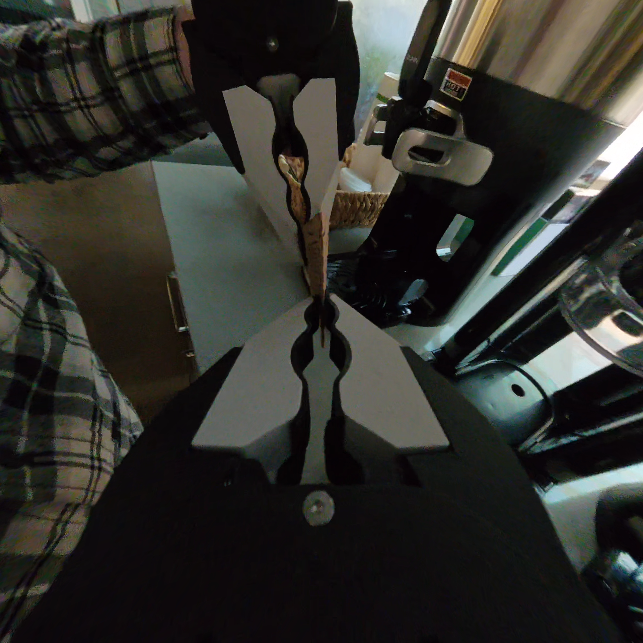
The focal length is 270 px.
Seen from the camera, point (510, 177) lies at a depth of 0.29 metres.
Of point (101, 189) and point (88, 417), the more distant from the viewpoint is point (101, 189).
The range from the camera to point (78, 234) is 1.85 metres.
The depth of point (460, 29) is 0.27 metres.
In this image, point (167, 179) is behind point (636, 416) by roughly 0.33 metres.
As the crow flies, point (88, 417) to point (167, 179) is 0.55 metres.
